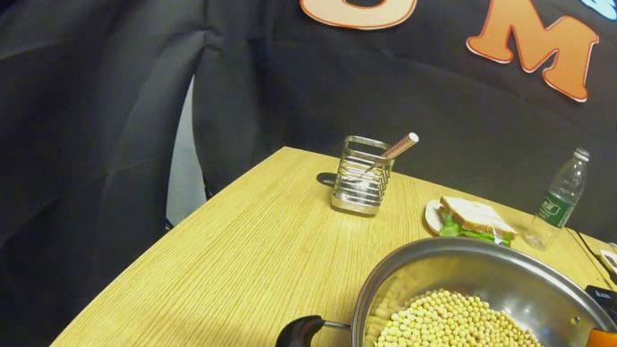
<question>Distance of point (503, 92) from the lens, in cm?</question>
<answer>Around 56.9 cm</answer>
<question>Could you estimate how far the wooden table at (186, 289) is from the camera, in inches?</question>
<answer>Around 8.3 in</answer>
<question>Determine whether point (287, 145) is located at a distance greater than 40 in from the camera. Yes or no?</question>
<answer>No</answer>
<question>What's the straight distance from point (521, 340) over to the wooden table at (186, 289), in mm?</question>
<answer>Around 328 mm</answer>
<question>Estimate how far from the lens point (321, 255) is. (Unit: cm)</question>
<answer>Around 30.1 cm</answer>
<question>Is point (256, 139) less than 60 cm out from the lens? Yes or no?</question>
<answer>No</answer>
